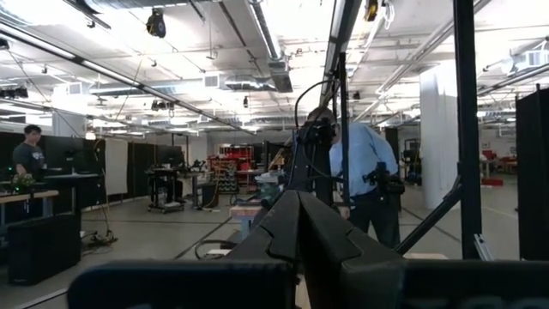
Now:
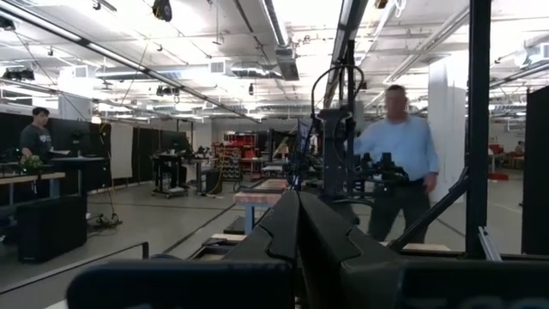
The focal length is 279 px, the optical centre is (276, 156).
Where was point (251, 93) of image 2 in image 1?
[246, 105]
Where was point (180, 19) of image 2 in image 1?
[174, 35]
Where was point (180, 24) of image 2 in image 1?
[174, 40]
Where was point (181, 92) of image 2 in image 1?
[176, 106]
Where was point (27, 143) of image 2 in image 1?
[20, 162]
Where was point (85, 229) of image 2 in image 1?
[79, 248]
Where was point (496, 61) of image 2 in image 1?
[484, 69]
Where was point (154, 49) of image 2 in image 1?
[149, 65]
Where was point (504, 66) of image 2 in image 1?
[492, 74]
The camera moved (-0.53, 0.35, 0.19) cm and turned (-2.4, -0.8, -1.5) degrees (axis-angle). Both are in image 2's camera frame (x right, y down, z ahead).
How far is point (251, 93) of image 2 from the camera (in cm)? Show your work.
Match in image 1: (246, 105)
Lens distortion: small
Without the rotation = (246, 105) rotated by (2.4, 0.8, 1.5) degrees = (251, 92)
Parallax in y = 92 − 93 = -1 px, too small to triangulate
Depth ≈ 569.4 cm
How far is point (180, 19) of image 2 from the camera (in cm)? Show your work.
Match in image 1: (174, 35)
Lens distortion: small
Without the rotation = (174, 35) rotated by (2.4, 0.8, 1.5) degrees = (180, 19)
Parallax in x = 180 − 180 = 0 px, too small to triangulate
Depth ≈ 383.2 cm
